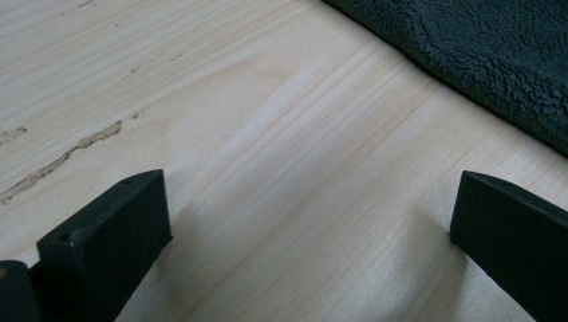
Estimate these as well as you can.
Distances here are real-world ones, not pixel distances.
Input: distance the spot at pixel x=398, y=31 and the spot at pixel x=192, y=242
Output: 12.4 cm
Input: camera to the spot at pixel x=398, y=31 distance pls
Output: 13.1 cm
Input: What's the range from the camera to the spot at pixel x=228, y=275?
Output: 9.1 cm
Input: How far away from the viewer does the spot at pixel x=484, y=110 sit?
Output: 11.9 cm
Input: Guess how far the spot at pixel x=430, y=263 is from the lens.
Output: 9.2 cm
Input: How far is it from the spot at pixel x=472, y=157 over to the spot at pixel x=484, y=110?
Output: 2.5 cm
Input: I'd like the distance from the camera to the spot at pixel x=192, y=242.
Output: 9.5 cm
